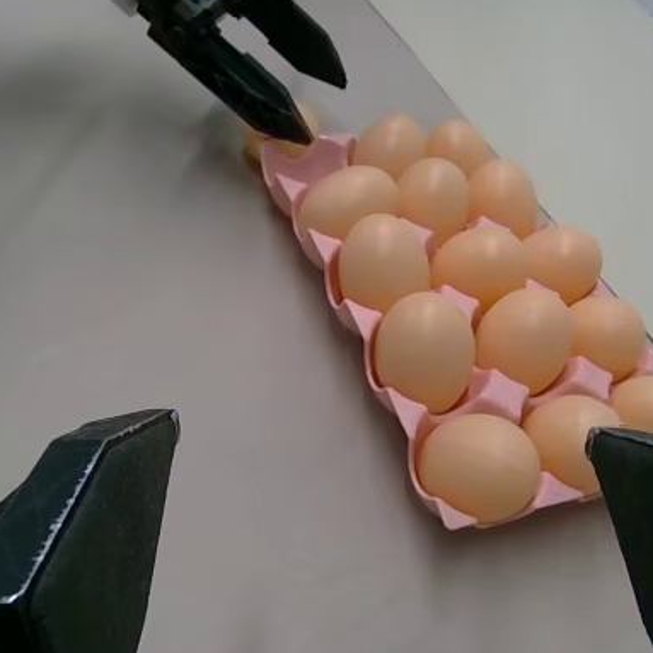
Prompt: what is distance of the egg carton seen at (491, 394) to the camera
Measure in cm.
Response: 25.9 cm

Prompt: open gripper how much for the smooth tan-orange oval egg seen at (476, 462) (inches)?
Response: 1.6 in

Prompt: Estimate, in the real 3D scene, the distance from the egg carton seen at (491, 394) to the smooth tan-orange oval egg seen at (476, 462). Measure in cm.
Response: 4.1 cm

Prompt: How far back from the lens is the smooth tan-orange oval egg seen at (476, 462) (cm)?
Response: 22.7 cm

